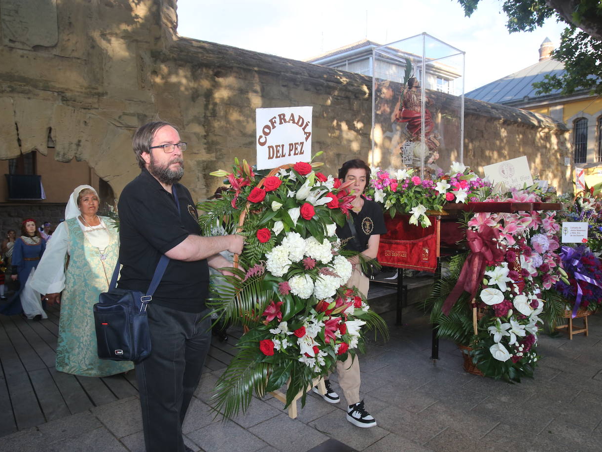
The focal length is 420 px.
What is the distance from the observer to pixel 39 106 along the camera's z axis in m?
4.99

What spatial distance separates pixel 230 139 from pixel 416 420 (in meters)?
4.77

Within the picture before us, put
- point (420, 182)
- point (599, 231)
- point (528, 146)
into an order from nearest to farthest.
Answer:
point (420, 182), point (599, 231), point (528, 146)

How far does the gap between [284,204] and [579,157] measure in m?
29.3

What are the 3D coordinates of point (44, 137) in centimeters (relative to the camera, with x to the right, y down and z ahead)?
(-313, -108, 507)

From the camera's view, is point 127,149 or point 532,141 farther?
point 532,141

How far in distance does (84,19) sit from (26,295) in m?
4.43

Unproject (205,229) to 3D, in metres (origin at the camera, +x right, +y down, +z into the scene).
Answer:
(-0.58, 0.02, 2.56)

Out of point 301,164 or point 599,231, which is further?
point 599,231

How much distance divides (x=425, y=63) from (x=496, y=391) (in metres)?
4.55

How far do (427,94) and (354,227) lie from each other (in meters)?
3.71

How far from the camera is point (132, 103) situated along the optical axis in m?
5.64

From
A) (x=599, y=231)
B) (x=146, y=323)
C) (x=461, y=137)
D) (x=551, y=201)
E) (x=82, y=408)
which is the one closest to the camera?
(x=146, y=323)

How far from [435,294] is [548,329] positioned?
7.24 feet

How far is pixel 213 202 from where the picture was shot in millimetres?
2568

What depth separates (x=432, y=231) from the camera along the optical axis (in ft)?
14.4

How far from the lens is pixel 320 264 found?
8.26ft

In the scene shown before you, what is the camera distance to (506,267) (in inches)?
155

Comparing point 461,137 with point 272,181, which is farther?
point 461,137

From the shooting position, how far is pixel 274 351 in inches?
97.5

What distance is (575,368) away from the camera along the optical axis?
4.41m

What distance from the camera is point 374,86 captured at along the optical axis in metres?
6.93

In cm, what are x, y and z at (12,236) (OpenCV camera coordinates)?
(-686, 24, 985)
